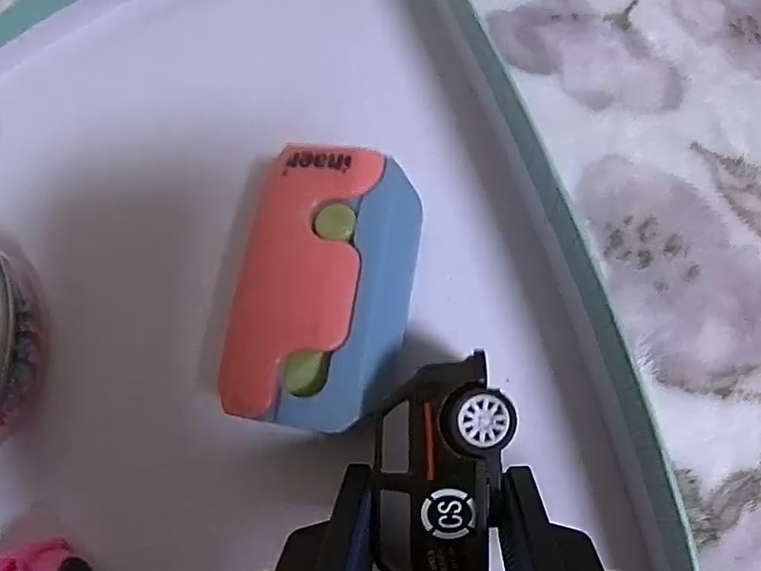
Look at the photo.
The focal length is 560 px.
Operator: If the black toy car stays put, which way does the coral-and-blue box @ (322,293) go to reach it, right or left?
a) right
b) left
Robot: a
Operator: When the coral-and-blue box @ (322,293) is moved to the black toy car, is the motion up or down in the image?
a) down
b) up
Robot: a
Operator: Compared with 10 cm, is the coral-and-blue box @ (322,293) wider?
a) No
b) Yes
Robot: a
